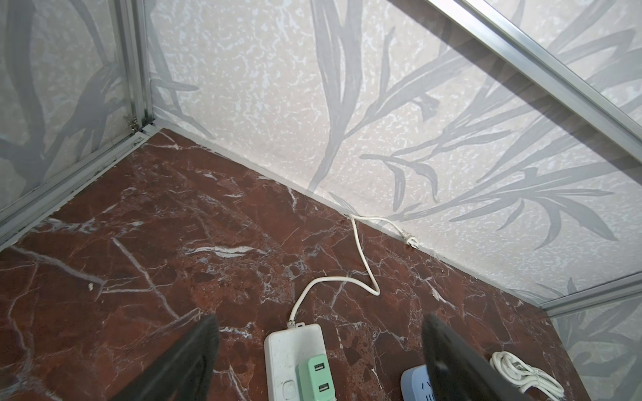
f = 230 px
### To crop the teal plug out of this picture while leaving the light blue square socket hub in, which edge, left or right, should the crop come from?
left

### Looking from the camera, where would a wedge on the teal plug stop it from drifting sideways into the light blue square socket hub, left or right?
right

